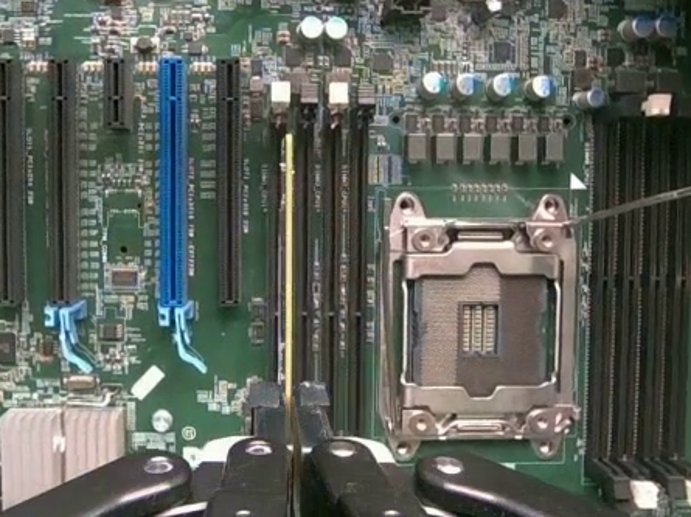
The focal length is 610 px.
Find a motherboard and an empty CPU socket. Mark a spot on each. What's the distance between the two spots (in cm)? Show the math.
Motherboard: pixel (148, 20), depth ≈ 22.9 cm
Empty CPU socket: pixel (479, 323), depth ≈ 23.4 cm
Offset in the image plane ≈ 17.0 cm
Depth offset = 23.4 − 22.9 = 0.5 cm
Straight-line distance = √(offset in the image plane² + depth offset²) = √(17.0² + 0.5²) = 17.0 cm
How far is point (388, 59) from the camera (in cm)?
22.9
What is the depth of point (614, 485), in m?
0.22
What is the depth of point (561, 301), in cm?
23.3
